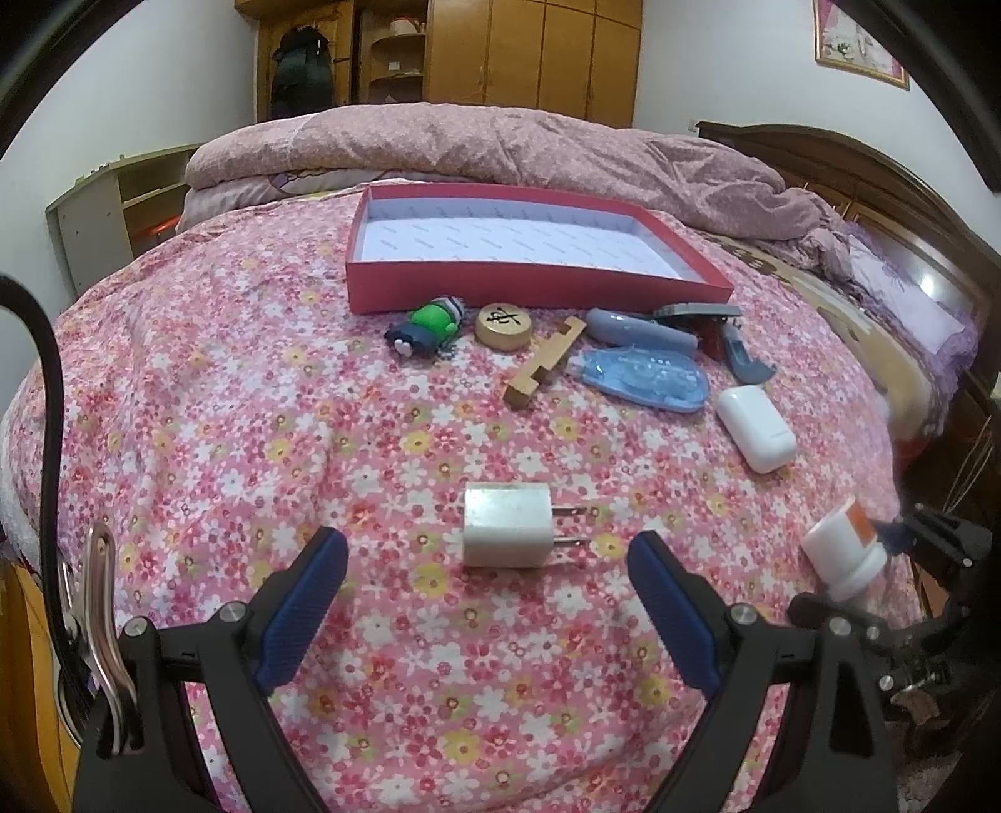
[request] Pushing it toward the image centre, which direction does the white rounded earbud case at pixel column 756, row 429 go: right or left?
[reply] Left.
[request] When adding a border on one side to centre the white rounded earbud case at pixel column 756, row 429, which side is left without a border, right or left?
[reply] Left.
